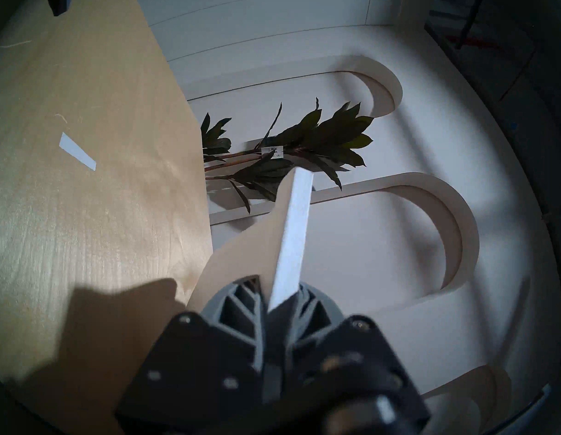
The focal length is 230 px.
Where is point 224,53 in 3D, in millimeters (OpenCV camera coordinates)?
(-535, -1578, 1957)

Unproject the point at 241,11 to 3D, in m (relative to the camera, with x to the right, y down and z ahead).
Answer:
(-0.333, -1.820, 1.687)

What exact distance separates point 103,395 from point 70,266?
9.9cm

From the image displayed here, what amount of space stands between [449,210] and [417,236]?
34.7 cm

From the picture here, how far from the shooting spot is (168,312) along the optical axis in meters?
0.26

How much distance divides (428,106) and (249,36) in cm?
175.7

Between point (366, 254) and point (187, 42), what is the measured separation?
95.68 inches

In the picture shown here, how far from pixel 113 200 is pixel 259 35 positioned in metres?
2.48

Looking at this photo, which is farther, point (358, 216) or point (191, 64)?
point (191, 64)

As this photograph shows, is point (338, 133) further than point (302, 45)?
No

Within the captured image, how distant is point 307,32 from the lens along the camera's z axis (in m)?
2.01

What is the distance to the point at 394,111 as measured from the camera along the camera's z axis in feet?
5.34

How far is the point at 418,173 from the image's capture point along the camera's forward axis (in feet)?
4.76

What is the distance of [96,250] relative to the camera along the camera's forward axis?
0.549 feet

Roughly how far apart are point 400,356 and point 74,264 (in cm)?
142.7

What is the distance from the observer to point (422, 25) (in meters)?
1.95

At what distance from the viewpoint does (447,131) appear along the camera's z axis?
156.1 cm

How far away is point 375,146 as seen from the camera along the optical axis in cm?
152.4

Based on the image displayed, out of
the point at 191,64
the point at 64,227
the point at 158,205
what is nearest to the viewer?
the point at 64,227

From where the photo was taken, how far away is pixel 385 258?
145.6 cm

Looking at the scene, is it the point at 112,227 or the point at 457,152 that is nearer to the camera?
the point at 112,227

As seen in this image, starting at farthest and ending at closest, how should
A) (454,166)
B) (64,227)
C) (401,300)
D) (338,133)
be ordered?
1. (454,166)
2. (401,300)
3. (338,133)
4. (64,227)

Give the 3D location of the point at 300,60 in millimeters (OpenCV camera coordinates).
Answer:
(193, -1428, 1896)
